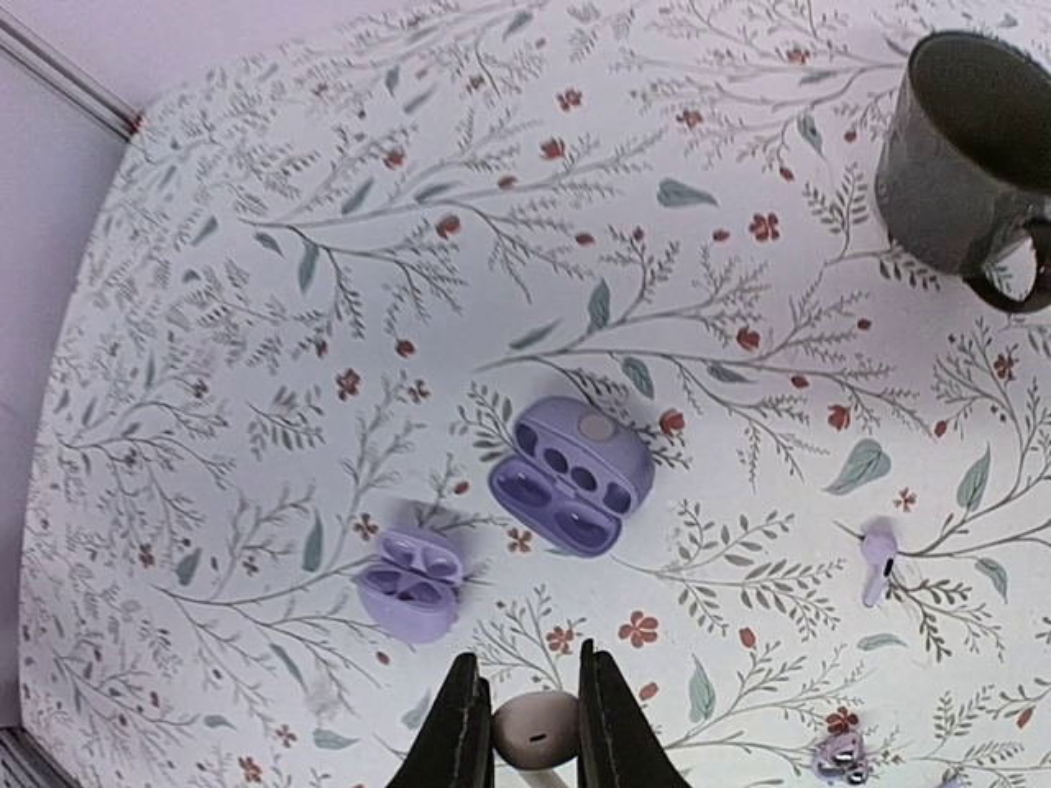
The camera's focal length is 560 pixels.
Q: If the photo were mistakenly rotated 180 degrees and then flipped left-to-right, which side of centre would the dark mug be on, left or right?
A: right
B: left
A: A
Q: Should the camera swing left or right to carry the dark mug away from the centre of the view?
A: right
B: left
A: B
